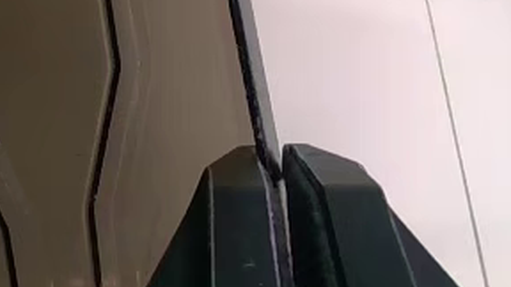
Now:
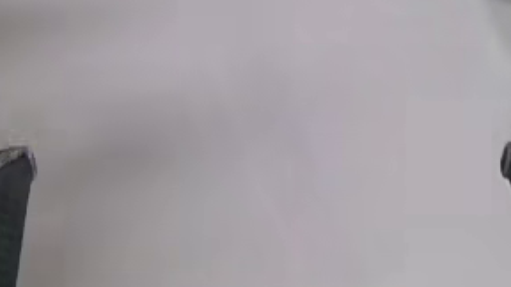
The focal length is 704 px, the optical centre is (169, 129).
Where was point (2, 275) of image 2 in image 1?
on the gripper
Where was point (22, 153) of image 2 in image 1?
on the gripper
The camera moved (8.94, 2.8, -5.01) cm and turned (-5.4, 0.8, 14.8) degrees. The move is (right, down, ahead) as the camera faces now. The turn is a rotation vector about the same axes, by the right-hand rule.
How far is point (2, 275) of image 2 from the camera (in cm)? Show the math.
In image 1: it moves with the camera, so can't triangulate
Depth ≈ 8.9 cm
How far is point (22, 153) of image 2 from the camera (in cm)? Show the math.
In image 1: it moves with the camera, so can't triangulate
Depth ≈ 10.0 cm
